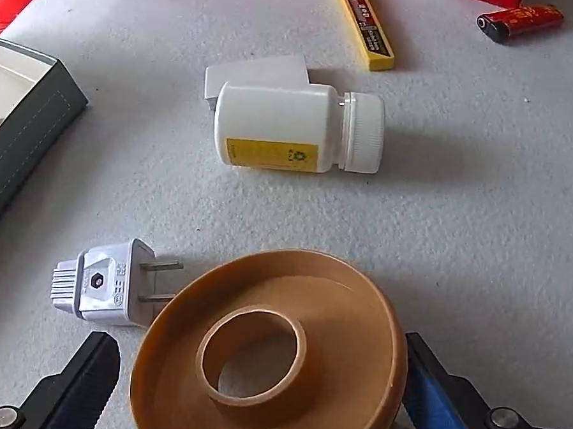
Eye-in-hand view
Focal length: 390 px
> From the viewpoint of someone looking back toward the camera, is the yellow utility knife seen at (362, 17) right of the tan plastic spool seen at (268, 368)?
Options: yes | no
no
> Is the x-value of the red lighter seen at (521, 21) larger than that of the white pill bottle seen at (295, 129) in the image?
Options: yes | no
yes
> Which way would a fan aimed from the red lighter seen at (521, 21) at the tan plastic spool seen at (268, 368) push the air, left or right as seen by the camera?
Options: right | left
left
> In the camera image, the yellow utility knife seen at (362, 17) is absent from which side of the grey two-pin plug seen at (103, 285): left or right?
Options: right | left
left
> If you cropped inward from the right edge of this photo, which would be cut off first, the white pill bottle seen at (295, 129) or the grey two-pin plug seen at (103, 285)?
Options: the grey two-pin plug | the white pill bottle
the white pill bottle
